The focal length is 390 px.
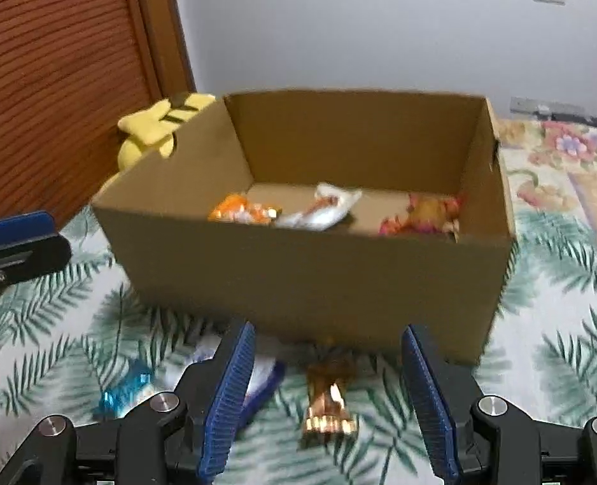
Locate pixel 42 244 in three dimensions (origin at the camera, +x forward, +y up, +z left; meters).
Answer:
(0.156, -0.002, 0.120)

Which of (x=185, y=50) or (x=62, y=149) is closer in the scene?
(x=62, y=149)

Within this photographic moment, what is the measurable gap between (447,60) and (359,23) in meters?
0.48

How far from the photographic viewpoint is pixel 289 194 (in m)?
0.48

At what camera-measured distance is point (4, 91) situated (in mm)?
659

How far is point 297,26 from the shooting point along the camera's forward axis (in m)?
1.83

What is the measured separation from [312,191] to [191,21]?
202.6 centimetres

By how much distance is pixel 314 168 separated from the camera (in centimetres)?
47.0

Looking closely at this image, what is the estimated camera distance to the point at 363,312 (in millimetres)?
256

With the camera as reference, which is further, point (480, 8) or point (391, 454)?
point (480, 8)

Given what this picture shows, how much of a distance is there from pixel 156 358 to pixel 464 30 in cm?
192.9

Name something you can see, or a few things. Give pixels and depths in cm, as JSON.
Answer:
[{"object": "gold packet", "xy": [328, 410], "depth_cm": 24.1}]

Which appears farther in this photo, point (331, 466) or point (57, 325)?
point (57, 325)

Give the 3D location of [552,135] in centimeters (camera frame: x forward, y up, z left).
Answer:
(101.6, 33.6, -79.9)

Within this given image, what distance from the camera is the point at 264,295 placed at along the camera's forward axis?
11.00 inches

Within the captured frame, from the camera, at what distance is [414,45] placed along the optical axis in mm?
1717

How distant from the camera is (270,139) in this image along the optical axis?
466mm

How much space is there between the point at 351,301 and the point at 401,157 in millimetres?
231
